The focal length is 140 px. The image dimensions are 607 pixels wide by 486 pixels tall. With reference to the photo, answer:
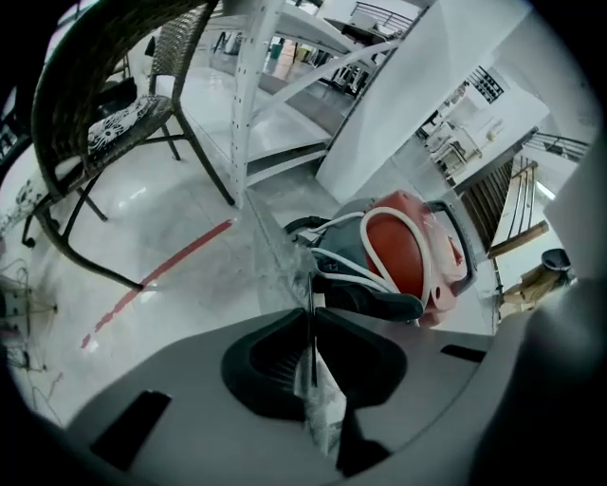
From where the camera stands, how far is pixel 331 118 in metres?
0.607

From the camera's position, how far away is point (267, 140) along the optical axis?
1.510 ft

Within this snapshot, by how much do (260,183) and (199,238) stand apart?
0.332 meters

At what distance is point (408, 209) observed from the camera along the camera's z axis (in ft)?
0.445

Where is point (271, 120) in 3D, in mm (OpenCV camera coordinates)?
(-148, -554, 528)

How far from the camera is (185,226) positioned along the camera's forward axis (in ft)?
1.320

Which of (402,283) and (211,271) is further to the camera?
(211,271)

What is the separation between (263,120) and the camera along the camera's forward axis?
0.506 meters

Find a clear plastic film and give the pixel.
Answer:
(321,403)

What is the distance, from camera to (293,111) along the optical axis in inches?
24.93

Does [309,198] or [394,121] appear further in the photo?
[309,198]

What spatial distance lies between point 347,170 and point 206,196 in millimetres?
592

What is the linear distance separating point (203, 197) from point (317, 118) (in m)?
0.704

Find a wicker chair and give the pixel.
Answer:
(105, 85)

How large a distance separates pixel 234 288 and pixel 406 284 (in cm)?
42.4

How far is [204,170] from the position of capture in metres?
0.496

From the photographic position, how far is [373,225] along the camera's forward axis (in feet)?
0.456

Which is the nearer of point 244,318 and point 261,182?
point 244,318

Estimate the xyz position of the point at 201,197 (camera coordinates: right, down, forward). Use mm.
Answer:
(-382, -164, 455)
